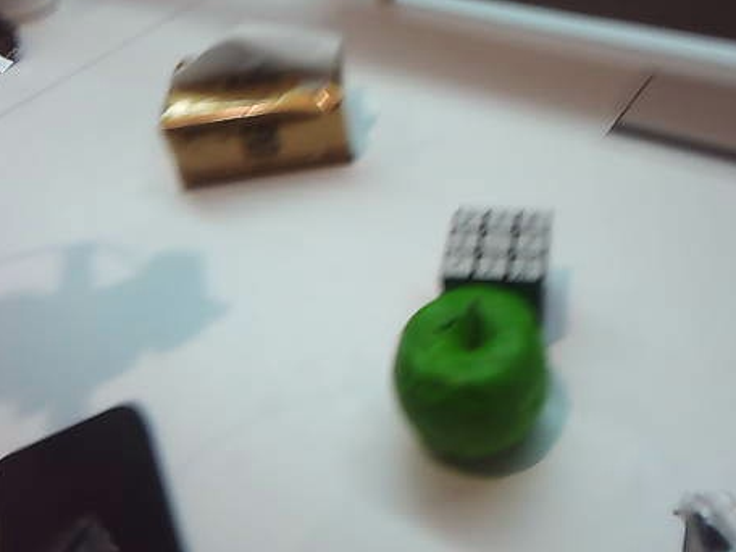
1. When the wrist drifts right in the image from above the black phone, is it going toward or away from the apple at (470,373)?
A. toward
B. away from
A
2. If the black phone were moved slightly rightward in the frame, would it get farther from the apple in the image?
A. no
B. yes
A
